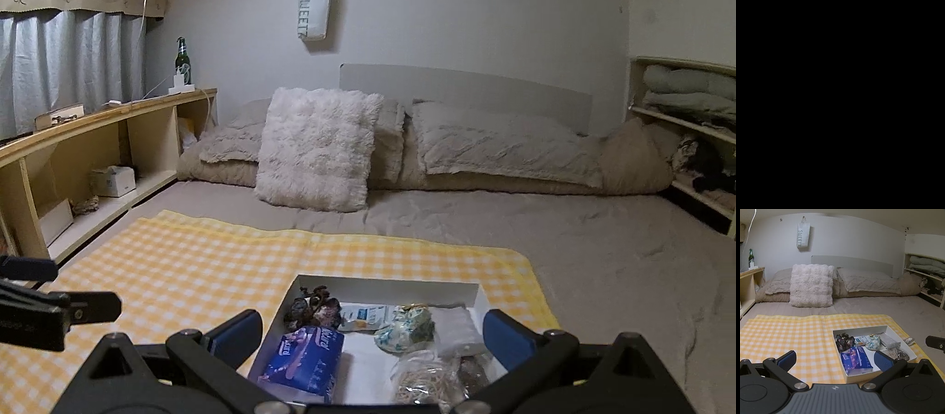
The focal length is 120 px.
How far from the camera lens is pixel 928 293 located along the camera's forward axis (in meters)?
1.287

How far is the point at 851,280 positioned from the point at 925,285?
3.744 feet

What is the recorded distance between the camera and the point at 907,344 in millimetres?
539

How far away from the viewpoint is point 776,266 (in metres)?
1.136

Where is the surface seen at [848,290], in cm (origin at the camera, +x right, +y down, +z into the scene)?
(6.0, -19.7, 111.6)

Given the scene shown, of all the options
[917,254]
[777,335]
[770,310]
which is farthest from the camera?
[917,254]

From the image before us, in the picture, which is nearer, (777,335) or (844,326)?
(777,335)

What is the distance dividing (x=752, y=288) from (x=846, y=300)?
902 mm

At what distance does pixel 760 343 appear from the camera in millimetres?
444

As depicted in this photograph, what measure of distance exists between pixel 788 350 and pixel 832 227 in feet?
4.418

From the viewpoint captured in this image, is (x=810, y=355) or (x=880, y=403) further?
(x=810, y=355)

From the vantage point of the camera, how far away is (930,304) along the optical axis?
119.3 centimetres

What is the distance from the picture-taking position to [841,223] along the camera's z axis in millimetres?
1129

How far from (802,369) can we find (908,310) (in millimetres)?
1002

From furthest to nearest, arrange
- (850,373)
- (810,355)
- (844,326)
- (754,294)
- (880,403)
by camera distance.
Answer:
(754,294), (844,326), (810,355), (850,373), (880,403)

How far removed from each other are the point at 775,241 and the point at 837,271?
0.826 meters

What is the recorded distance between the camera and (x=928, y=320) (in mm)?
826

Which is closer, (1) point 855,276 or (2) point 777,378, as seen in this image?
(2) point 777,378

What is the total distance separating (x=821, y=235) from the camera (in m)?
1.140

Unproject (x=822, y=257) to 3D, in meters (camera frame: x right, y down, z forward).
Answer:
(-0.225, -0.634, 1.268)

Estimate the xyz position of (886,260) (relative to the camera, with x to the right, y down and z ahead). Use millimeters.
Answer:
(648, -744, 1514)

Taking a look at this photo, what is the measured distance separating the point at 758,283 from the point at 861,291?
3.738 ft

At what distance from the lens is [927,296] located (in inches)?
50.84
